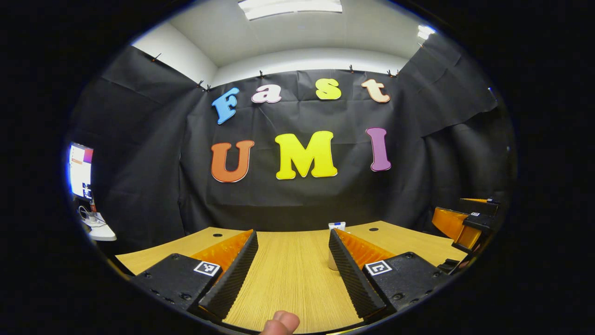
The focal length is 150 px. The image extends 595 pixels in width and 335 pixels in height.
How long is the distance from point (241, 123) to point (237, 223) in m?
0.499

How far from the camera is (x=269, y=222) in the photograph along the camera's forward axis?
54.2cm

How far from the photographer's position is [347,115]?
22.11 inches

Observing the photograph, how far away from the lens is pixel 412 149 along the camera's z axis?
1.590 ft

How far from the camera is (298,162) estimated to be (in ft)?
1.822

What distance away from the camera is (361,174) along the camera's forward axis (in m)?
0.537

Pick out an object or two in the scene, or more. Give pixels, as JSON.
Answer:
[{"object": "cup", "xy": [332, 264]}, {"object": "lit monitor", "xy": [80, 170]}, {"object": "small white stand", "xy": [100, 230]}]

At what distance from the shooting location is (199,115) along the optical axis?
0.636 metres

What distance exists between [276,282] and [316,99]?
0.739 metres

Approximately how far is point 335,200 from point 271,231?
287 millimetres

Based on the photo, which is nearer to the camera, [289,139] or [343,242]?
[343,242]

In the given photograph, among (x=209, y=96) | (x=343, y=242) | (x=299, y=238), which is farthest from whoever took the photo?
(x=209, y=96)

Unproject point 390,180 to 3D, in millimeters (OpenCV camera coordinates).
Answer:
(390, 45, 523)

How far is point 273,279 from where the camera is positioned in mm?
231

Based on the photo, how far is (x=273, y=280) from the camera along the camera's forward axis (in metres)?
0.229

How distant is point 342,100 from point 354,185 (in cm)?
42.5

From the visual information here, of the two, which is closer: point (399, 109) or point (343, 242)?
point (343, 242)

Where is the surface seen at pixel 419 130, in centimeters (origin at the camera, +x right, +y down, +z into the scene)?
(56.2, -20.6, 47.6)
